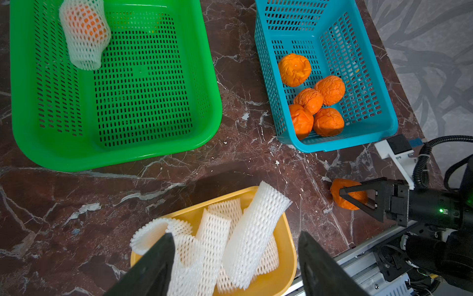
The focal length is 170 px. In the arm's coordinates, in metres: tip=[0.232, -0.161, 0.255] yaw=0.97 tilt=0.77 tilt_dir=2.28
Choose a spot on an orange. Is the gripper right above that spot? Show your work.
Orange: pixel (344, 184)
Spot straight below the gripper: (207, 211)
Gap right in the image ≈ 0.295 m
Gap up in the image ≈ 0.043 m
Image right, in the arm's axes = (cos(yaw), sin(yaw)) = (cos(0.97), sin(0.97)) = (0.565, 0.825)
Image up, in the arm's axes = (-sin(yaw), cos(yaw)) = (-0.825, 0.565)
Move = gap right · image right + gap up · image up = 0.295 · (0.565, 0.825) + 0.043 · (-0.825, 0.565) = (0.131, 0.268) m
Target = tip + move = (0.232, -0.161) + (0.131, 0.268) = (0.363, 0.107) m
Distance to move = √(0.131² + 0.268²) = 0.298 m
Lined up (within 0.02 m)? 0.298 ≥ 0.02, so no
